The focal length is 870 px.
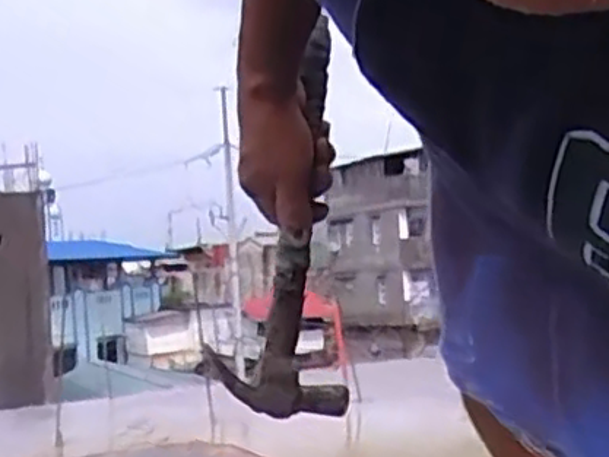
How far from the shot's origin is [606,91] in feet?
0.857

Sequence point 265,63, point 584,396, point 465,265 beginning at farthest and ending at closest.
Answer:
point 465,265
point 265,63
point 584,396

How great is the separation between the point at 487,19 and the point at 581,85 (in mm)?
35

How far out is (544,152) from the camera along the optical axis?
0.273 meters

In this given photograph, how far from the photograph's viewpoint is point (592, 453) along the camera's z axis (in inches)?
21.98

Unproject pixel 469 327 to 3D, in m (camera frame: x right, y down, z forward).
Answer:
(0.147, 0.088, 0.779)

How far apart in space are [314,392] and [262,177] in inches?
7.26

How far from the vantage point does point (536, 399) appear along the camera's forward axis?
0.652m

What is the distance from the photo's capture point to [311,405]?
72.2 cm

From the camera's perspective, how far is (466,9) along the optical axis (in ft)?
0.878

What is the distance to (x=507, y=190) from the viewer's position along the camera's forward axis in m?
0.310

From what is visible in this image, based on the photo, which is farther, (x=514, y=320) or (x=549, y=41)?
(x=514, y=320)

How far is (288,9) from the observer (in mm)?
665

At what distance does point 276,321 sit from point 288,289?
0.028 metres

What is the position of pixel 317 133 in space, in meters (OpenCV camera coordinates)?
(0.011, -0.078, 0.716)

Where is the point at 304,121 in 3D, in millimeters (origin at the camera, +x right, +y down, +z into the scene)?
(0, -85, 700)

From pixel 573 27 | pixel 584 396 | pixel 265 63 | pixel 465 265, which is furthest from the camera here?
pixel 465 265

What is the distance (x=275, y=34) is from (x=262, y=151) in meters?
0.090

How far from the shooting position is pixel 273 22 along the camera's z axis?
664 millimetres

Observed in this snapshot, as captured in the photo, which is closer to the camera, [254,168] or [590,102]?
[590,102]

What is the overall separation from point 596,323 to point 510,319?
12.7cm

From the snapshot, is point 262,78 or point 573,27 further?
point 262,78
